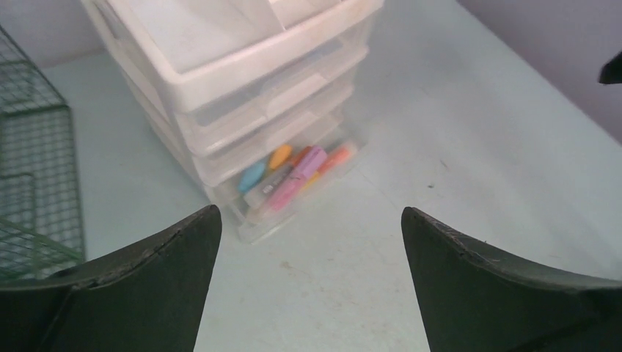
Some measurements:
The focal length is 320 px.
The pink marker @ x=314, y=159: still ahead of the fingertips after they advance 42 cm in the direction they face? No
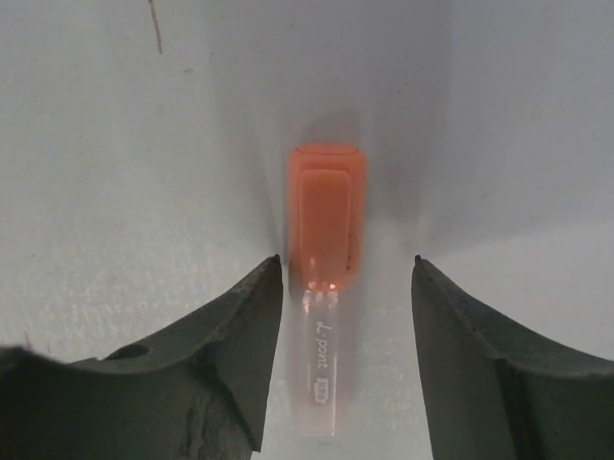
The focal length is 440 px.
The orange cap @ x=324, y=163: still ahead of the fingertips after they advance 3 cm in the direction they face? No
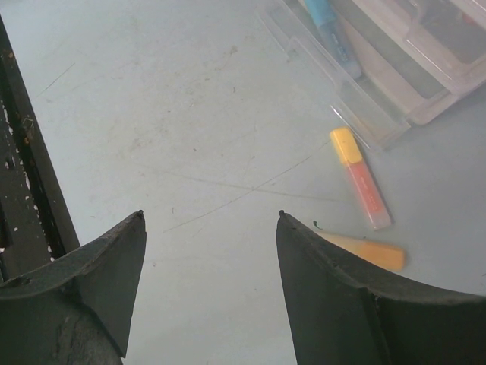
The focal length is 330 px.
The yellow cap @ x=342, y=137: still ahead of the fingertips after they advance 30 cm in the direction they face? No
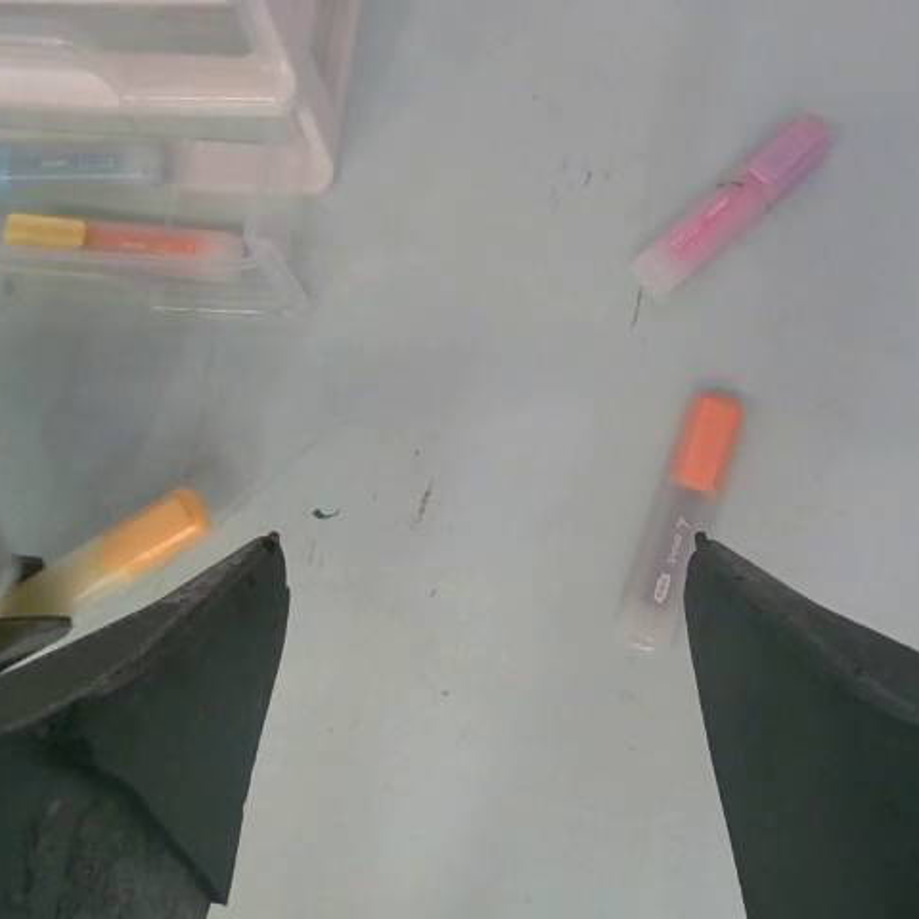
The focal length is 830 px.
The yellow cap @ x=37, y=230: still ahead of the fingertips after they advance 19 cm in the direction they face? Yes
